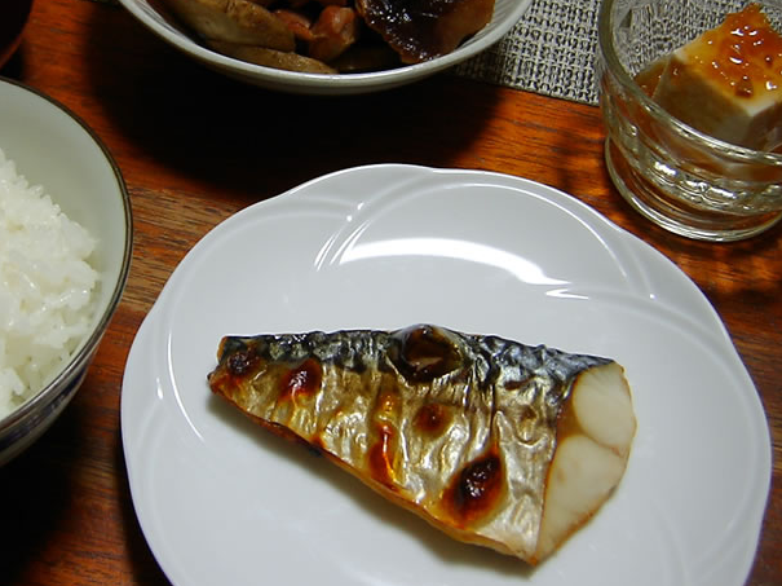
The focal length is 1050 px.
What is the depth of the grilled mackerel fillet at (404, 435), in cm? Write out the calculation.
Edges: (210, 373), (624, 475)
Physical span ≈ 12.0 cm
Apparent span = √((624 − 210)² + (475 − 373)²) = 426 px
Distance = focal length × physical span ÷ apparent span = 1050 × 12.0 ÷ 426 = 29.6 cm
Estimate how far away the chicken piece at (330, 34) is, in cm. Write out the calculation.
Edges: (329, 5), (329, 63)
Physical span ≈ 2.0 cm
Apparent span = 63 − 5 = 58 px
Distance = focal length × physical span ÷ apparent span = 1050 × 2.0 ÷ 58 = 36.2 cm
